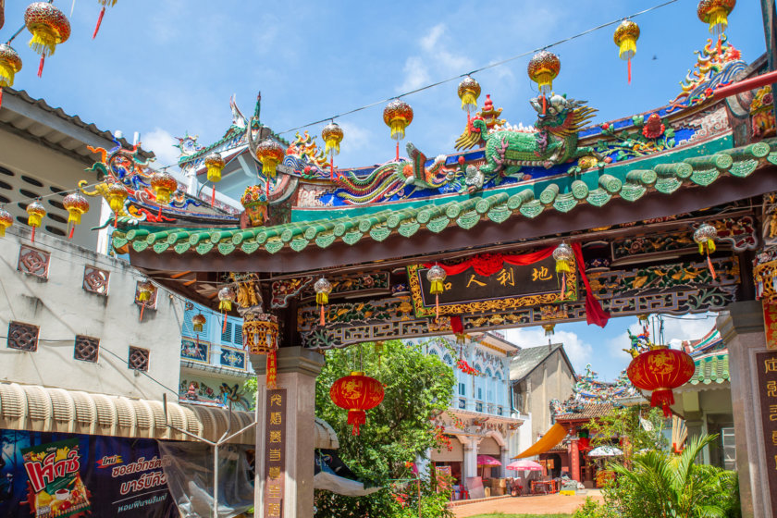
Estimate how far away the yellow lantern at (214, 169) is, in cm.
775.8
